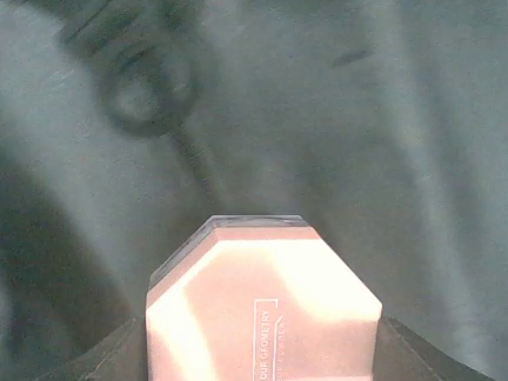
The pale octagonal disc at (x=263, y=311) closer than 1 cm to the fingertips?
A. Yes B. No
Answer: B
